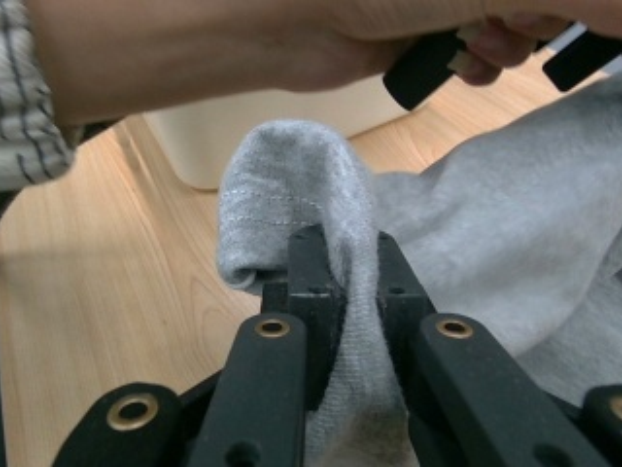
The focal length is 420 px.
Distance of the spot at (234, 323) from the lens? 271 mm.
Distance of the spot at (92, 347) from the lens? 264 mm.
Distance of the cloth near (296, 183) from the lens? 121 mm.
Distance of the spot at (37, 442) from the lens? 227 mm.
Distance of the spot at (28, 216) from the lens? 343 mm.
Distance of the spot at (105, 172) from the lens? 378 mm.
the spot at (434, 148) further than 200 mm from cam Yes.
